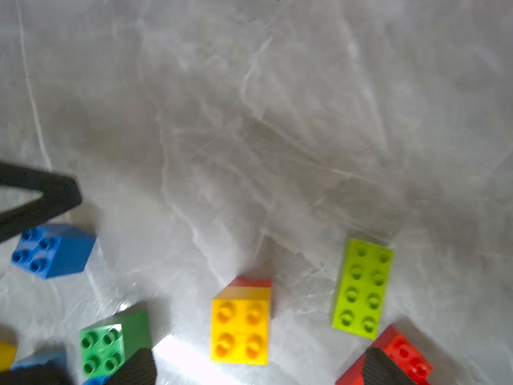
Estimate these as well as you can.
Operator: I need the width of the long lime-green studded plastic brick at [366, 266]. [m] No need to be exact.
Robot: 0.03 metres
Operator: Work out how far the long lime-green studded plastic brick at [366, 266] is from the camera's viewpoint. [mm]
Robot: 200 millimetres
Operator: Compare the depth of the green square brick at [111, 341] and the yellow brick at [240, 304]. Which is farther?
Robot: the green square brick
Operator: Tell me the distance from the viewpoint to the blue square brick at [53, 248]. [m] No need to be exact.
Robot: 0.20 metres
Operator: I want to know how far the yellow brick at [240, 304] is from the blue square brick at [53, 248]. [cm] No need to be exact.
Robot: 15 centimetres
